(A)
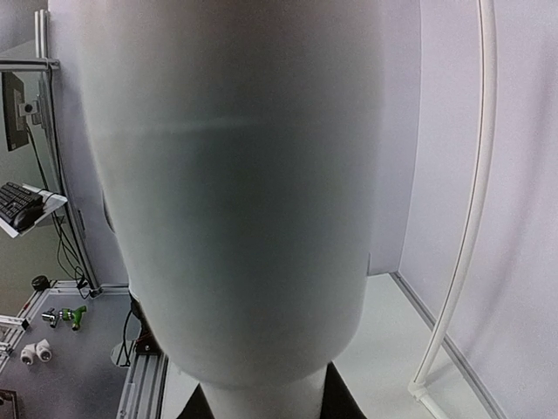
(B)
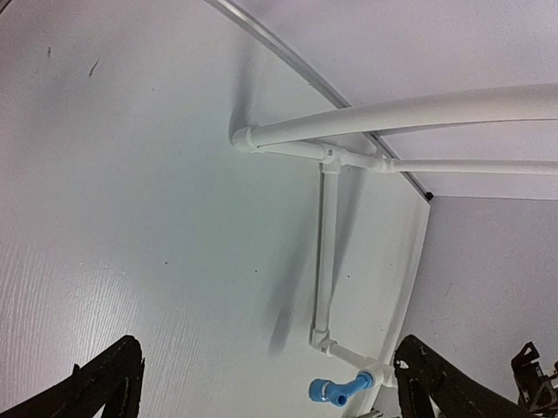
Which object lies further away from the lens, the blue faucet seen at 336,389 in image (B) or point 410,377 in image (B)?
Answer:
the blue faucet seen at 336,389 in image (B)
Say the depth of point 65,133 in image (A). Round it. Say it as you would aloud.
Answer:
sixty-nine centimetres
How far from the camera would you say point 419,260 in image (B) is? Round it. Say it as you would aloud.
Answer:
eighty-five centimetres
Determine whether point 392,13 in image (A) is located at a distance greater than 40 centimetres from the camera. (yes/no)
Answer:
yes
